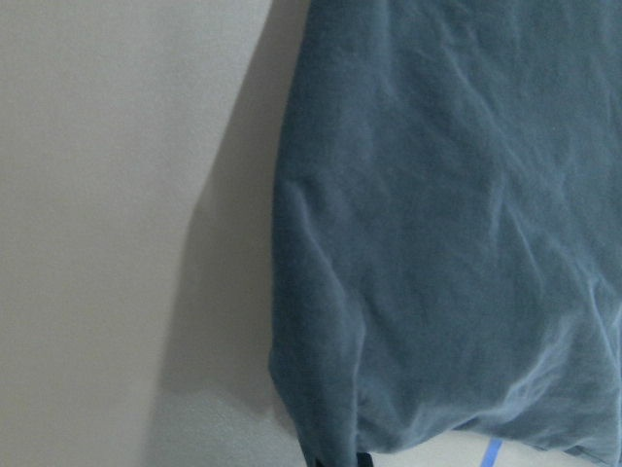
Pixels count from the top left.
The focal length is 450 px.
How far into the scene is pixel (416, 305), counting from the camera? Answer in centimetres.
17.2 cm.
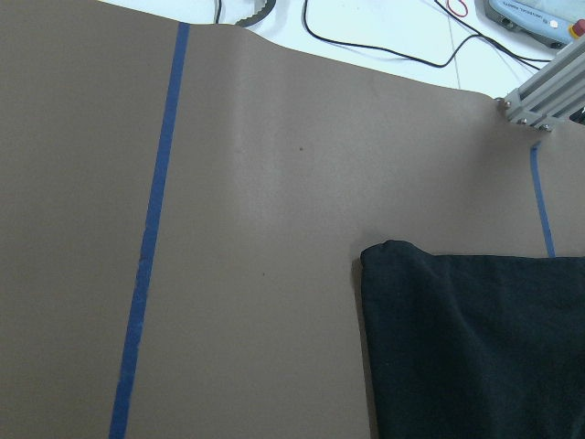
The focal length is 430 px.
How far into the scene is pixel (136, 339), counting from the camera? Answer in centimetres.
29.7 cm.
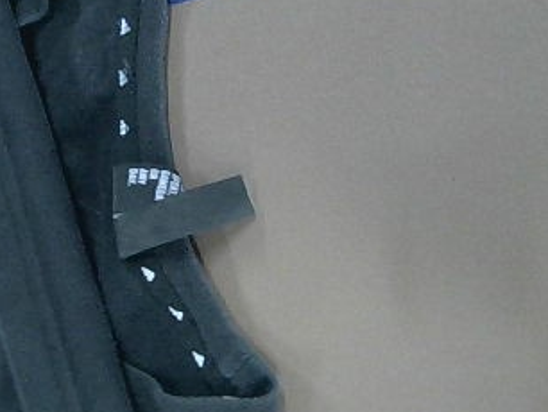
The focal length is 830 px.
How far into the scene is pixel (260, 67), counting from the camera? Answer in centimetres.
30.5 cm.
